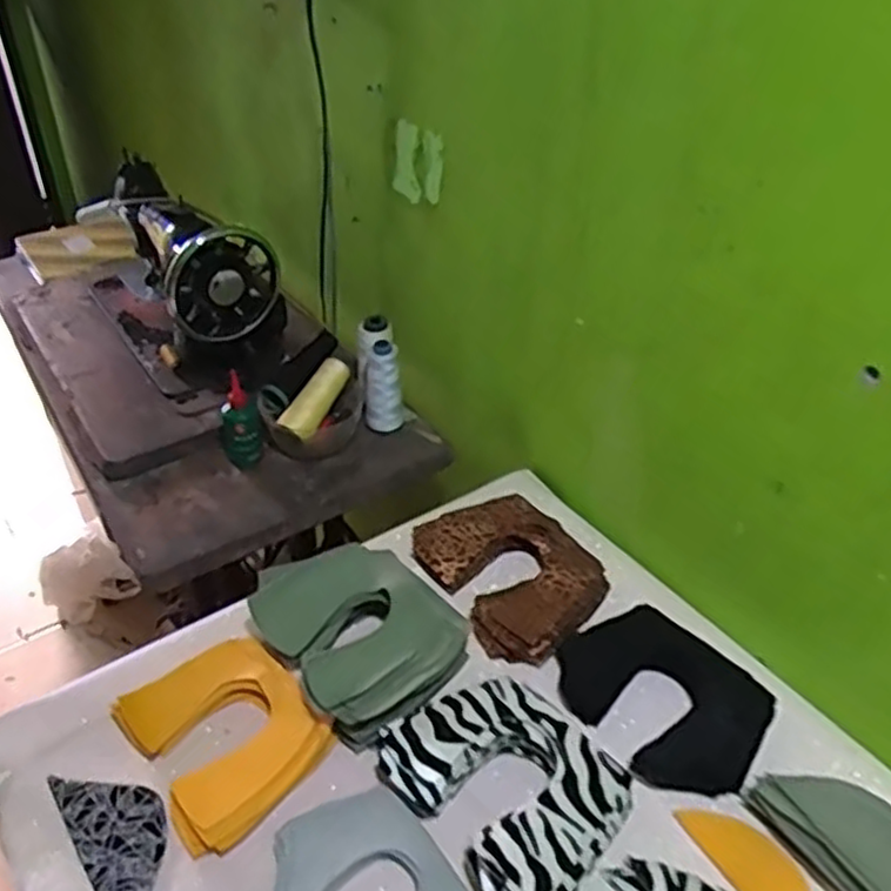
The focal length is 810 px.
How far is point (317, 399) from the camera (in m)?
0.943
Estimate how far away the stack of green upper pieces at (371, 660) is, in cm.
70.7
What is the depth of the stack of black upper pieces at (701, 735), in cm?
66.3
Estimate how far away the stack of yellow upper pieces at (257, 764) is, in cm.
66.5
